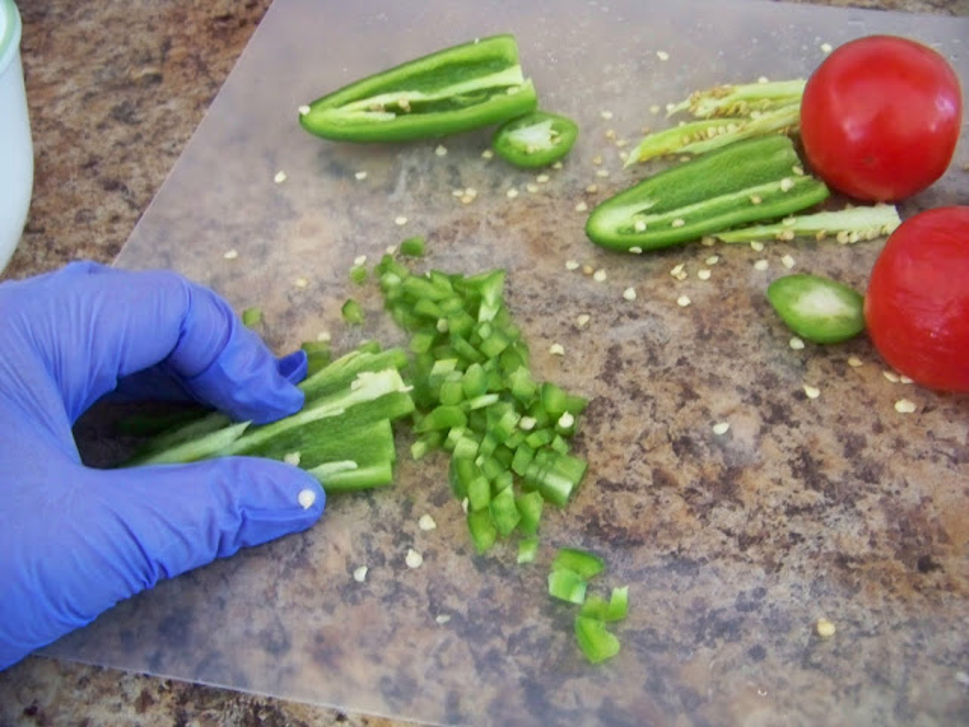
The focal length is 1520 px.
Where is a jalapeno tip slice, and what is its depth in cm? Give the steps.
Pixel: (535, 140)
Endpoints: (492, 147), (577, 132)
Span in pixels = √((577 − 492)² + (147 − 132)²) = 86 px
Physical span ≈ 2.5 cm
Distance = focal length × physical span / span in pixels = 1520 × 2.5 / 86 = 44.2 cm
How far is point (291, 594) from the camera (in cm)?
36.4
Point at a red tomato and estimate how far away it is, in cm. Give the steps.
Pixel: (881, 117)
Endpoints: (839, 190), (924, 46)
Span in pixels = √((924 − 839)² + (190 − 46)²) = 167 px
Physical span ≈ 4.5 cm
Distance = focal length × physical span / span in pixels = 1520 × 4.5 / 167 = 41.0 cm
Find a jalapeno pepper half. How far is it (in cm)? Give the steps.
Pixel: (427, 96)
Endpoints: (300, 123), (530, 81)
Span in pixels = √((530 − 300)² + (123 − 81)²) = 234 px
Physical span ≈ 7.0 cm
Distance = focal length × physical span / span in pixels = 1520 × 7.0 / 234 = 45.5 cm
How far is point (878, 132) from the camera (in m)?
0.411
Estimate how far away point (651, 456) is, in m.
0.380
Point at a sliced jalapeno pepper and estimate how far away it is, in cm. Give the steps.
Pixel: (707, 196)
Endpoints: (586, 232), (819, 180)
Span in pixels = √((819 − 586)² + (232 − 180)²) = 239 px
Physical span ≈ 6.7 cm
Distance = focal length × physical span / span in pixels = 1520 × 6.7 / 239 = 42.6 cm
